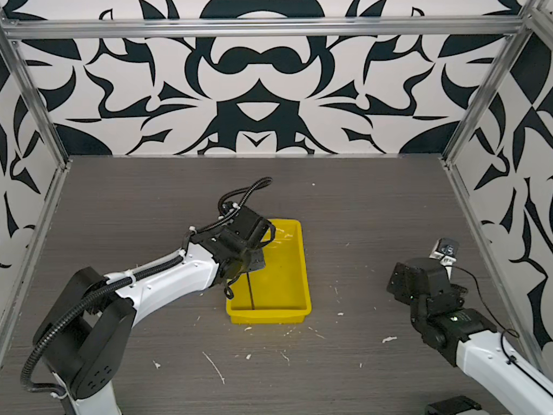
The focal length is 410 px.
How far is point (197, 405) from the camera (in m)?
0.808
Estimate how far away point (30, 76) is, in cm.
105.7
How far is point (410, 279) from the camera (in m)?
0.681
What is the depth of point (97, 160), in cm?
125.3
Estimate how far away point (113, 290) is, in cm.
49.0
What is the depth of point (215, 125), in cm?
118.9
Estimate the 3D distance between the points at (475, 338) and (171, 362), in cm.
57.2
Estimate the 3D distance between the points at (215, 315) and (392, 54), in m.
0.770
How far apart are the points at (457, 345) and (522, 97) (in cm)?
68.3
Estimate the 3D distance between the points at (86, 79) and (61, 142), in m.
0.257
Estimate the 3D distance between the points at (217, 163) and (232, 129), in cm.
11.7
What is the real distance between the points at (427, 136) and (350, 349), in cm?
69.8
